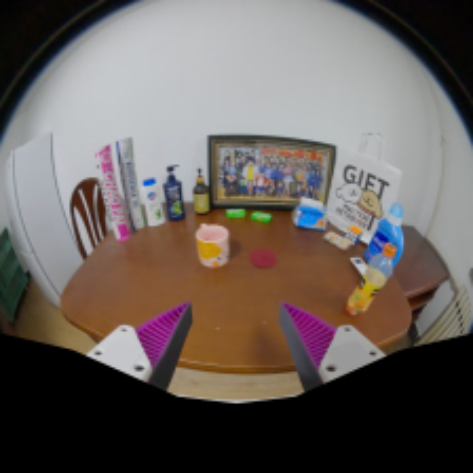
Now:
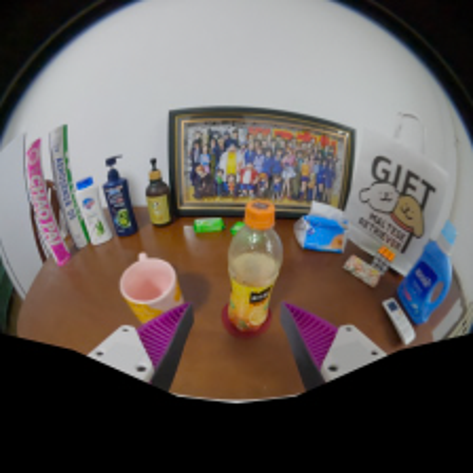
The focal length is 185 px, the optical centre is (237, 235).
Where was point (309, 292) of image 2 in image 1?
[299, 249]
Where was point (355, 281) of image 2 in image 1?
[331, 247]
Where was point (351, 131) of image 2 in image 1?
[333, 148]
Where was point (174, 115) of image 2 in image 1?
[210, 138]
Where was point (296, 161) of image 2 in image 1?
[293, 171]
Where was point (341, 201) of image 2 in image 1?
[325, 197]
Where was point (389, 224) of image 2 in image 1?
[357, 211]
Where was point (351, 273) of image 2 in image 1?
[328, 241]
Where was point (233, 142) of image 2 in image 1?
[251, 159]
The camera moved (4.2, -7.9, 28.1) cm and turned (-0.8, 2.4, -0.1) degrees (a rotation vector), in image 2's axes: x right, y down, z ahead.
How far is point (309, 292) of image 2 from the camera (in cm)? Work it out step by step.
In image 1: (299, 249)
Lens distortion: too large to triangulate
Estimated depth ~ 35.2 cm
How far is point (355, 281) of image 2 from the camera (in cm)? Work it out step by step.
In image 1: (331, 247)
Lens distortion: too large to triangulate
Estimated depth ~ 36.6 cm
